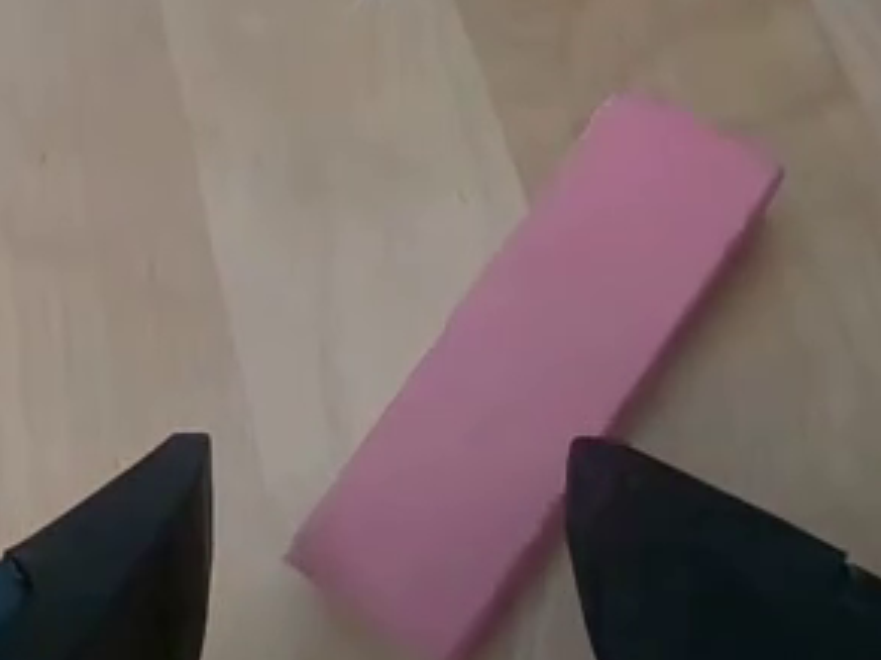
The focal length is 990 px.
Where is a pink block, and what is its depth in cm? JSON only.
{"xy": [543, 367], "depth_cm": 12.0}
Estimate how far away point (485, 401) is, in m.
0.121
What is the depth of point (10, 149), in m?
0.165
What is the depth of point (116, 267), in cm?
15.4
